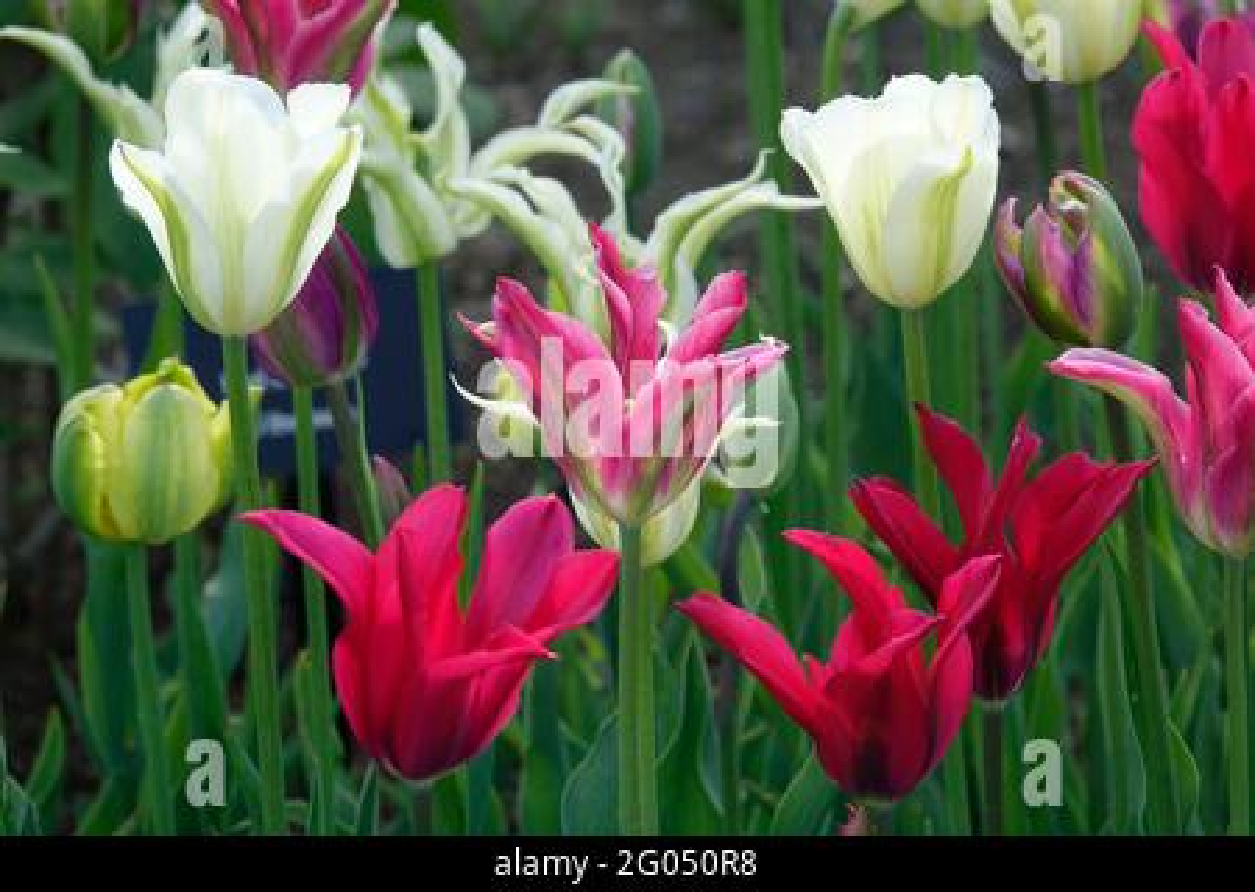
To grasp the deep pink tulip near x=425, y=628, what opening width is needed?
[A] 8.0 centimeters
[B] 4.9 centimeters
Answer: [A] 8.0 centimeters
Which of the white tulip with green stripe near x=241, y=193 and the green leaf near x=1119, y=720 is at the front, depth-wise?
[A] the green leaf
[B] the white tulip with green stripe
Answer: [B] the white tulip with green stripe
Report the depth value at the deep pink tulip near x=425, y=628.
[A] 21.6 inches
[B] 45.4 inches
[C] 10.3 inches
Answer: [B] 45.4 inches
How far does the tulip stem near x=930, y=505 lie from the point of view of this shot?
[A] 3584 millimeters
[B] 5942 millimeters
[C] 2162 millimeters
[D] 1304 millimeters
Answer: [D] 1304 millimeters
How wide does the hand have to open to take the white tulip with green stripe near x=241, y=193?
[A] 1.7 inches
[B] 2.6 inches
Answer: [B] 2.6 inches
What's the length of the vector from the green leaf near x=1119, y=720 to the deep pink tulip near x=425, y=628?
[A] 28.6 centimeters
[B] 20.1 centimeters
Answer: [A] 28.6 centimeters
